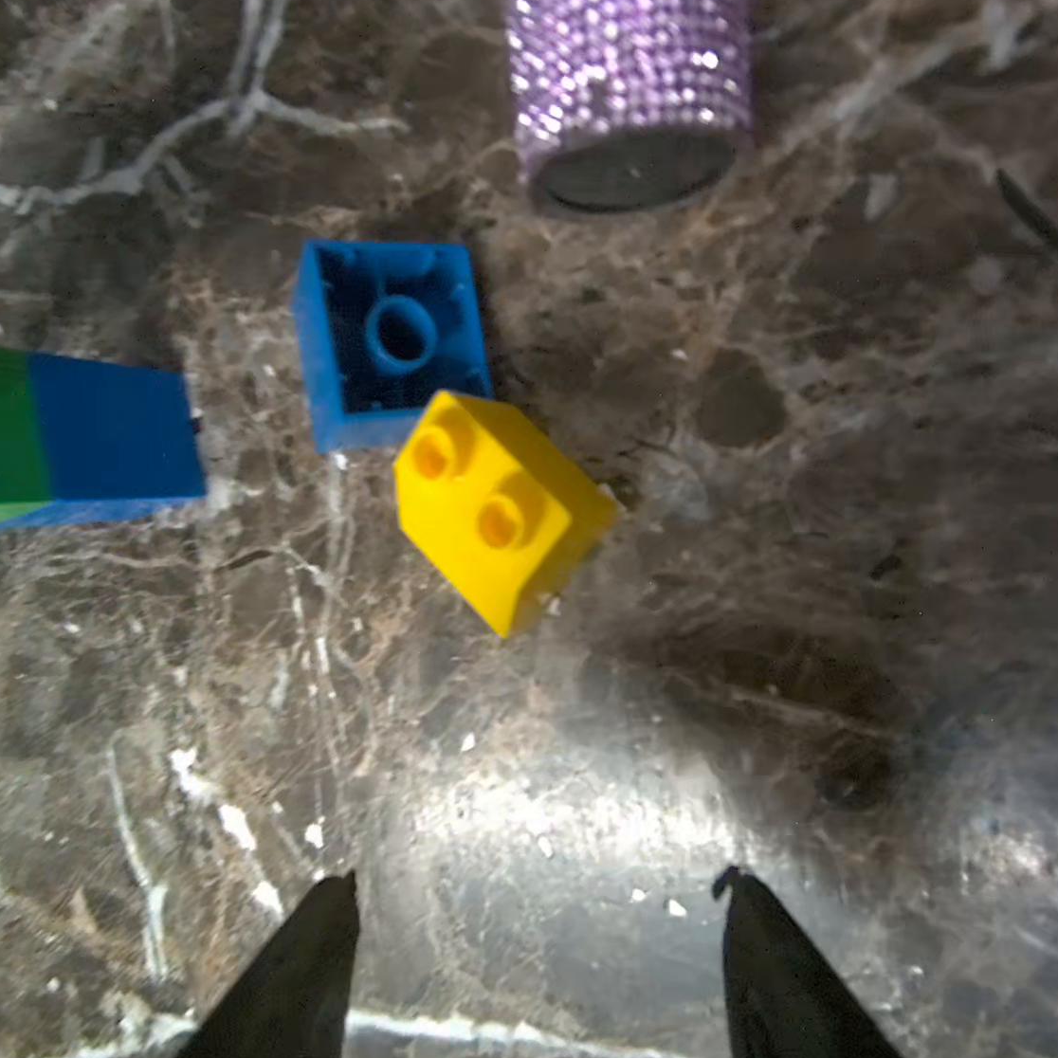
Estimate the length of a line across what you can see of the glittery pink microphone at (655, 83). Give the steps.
Physical size ≈ 3.4 cm
Edge pixels: (512, 85), (748, 82)
Apparent size = √((748 − 512)² + (85 − 82)²) = 236 px
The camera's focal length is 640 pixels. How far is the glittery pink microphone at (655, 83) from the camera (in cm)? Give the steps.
Depth = focal length × physical size ÷ apparent size = 640 × 3.4 ÷ 236 = 9.2 cm
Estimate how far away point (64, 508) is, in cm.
15.2
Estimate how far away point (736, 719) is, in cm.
12.3
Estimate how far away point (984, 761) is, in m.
0.107
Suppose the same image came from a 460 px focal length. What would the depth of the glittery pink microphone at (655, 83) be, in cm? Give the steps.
Depth = focal length × physical size ÷ apparent size = 460 × 3.4 ÷ 236 = 6.6 cm
